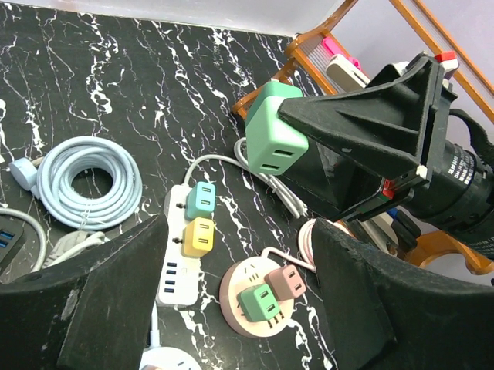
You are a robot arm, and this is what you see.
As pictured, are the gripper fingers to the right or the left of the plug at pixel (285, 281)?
left
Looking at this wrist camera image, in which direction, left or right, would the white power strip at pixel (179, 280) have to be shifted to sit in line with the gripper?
right
